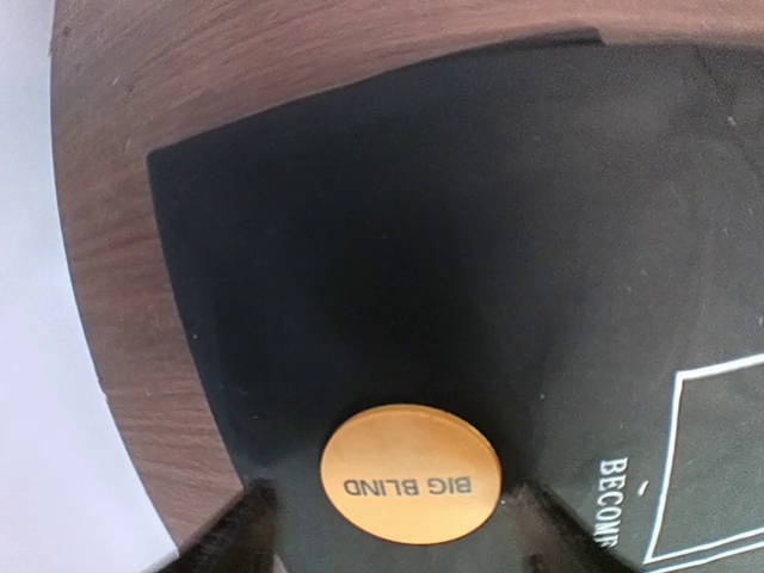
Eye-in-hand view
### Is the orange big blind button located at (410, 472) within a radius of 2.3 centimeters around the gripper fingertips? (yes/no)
yes

